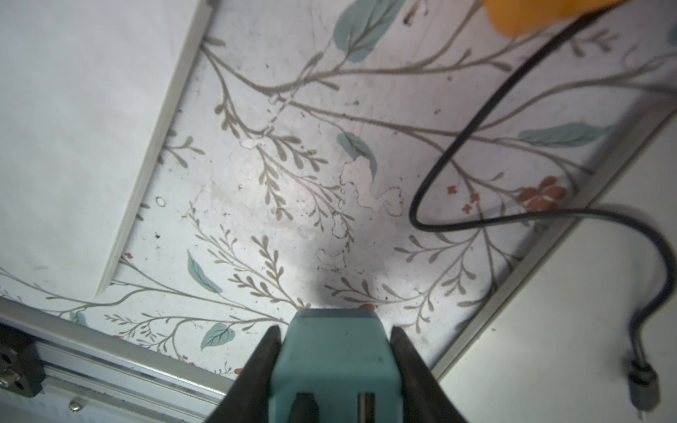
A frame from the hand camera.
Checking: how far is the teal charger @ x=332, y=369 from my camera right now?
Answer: Around 7.0 cm
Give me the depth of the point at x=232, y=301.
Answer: Around 13.6 cm
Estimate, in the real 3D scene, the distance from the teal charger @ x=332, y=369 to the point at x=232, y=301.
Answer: Around 8.8 cm
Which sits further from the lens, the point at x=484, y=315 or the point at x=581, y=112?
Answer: The point at x=484, y=315
